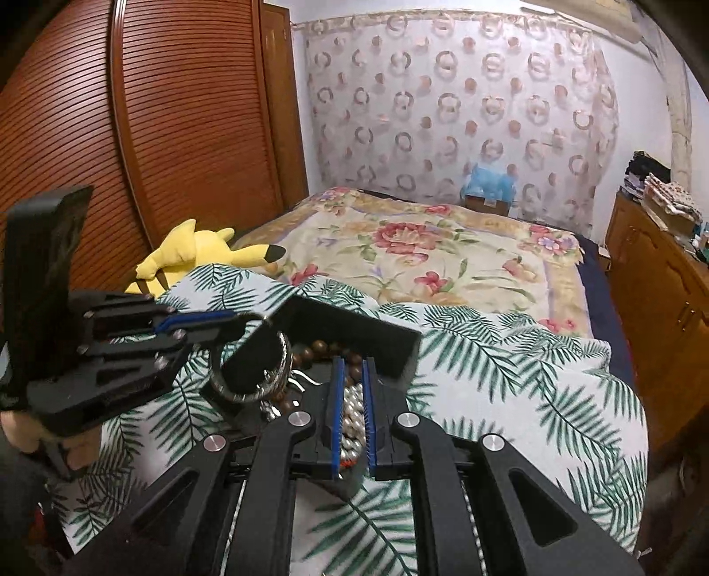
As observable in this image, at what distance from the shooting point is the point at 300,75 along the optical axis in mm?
1643

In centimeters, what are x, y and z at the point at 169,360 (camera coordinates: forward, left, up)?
(11.4, 9.3, -3.2)

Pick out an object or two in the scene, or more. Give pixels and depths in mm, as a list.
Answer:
- box (355, 328): 233 mm

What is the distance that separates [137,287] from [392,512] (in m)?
0.732

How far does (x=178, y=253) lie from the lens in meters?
0.604

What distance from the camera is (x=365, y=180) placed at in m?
2.044

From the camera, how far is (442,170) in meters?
1.721

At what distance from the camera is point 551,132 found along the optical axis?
1.161 m

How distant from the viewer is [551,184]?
135.5cm

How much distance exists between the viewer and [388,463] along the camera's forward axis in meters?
0.066

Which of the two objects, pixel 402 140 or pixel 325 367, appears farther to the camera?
pixel 402 140

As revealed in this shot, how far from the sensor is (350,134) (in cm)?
184.8

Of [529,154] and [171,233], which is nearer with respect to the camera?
[171,233]

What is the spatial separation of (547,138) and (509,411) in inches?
74.58

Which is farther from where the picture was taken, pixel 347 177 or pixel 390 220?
pixel 347 177

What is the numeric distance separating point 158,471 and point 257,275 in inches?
11.69

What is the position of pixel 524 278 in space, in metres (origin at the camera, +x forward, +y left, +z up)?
(0.789, -0.577, 0.068)

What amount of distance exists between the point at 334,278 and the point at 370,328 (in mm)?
632
